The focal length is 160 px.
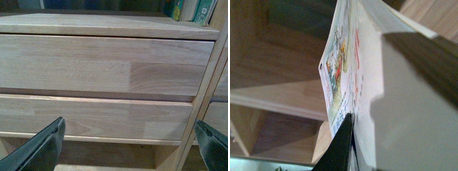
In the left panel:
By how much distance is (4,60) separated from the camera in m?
0.37

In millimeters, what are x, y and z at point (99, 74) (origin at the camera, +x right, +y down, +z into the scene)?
(-33, -25, 376)

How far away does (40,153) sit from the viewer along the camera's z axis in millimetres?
73

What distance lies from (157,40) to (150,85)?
0.11 metres

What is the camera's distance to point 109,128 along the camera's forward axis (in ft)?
1.51

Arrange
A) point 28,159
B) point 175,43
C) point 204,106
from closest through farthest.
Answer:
point 28,159
point 175,43
point 204,106

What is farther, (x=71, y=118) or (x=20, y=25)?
(x=71, y=118)

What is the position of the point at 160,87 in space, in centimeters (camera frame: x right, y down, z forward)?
(11.0, 0.4, 38.6)

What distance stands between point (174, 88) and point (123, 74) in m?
0.13

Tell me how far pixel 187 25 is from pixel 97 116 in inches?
12.21

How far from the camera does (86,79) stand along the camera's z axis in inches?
15.15

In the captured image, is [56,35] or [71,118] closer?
[56,35]

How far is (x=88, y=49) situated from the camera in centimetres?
34.6

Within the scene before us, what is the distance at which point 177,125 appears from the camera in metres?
0.44

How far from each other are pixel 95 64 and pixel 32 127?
29.2 centimetres

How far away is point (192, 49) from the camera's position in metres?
0.34

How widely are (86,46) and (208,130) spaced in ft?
0.98

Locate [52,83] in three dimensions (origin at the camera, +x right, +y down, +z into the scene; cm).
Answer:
(-15.1, -0.5, 39.7)

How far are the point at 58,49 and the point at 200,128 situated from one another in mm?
323

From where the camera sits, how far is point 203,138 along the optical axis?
0.09 meters

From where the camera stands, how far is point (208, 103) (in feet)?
1.32

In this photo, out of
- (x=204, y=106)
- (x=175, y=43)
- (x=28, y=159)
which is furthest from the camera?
(x=204, y=106)

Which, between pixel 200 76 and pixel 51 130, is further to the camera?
pixel 200 76
